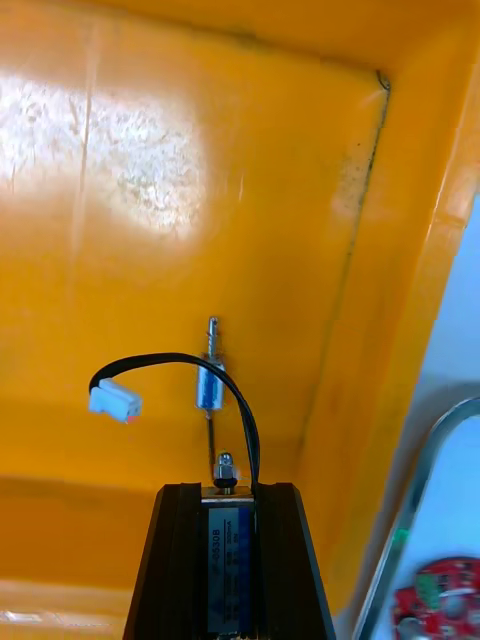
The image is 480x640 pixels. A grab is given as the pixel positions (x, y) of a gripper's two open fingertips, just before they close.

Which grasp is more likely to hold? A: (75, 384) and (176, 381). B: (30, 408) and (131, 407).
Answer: A

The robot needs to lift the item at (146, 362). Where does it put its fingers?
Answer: [[156, 332], [159, 408]]

